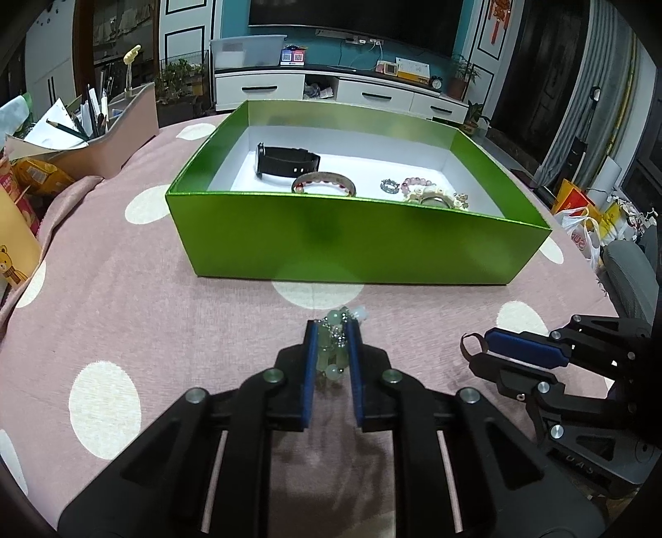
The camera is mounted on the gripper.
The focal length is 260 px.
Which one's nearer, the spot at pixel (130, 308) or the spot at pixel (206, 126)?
the spot at pixel (130, 308)
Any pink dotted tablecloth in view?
yes
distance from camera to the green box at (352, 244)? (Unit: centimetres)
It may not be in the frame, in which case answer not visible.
15.1 cm
